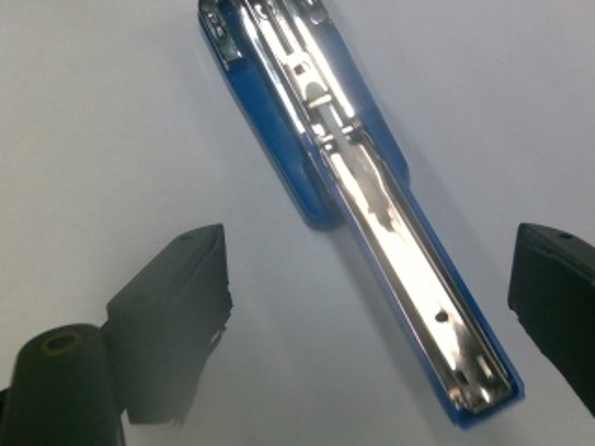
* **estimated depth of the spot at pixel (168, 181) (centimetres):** 18.8
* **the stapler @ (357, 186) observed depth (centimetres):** 14.1
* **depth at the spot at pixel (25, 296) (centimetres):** 18.2
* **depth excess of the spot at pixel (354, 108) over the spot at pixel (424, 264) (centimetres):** 2.5
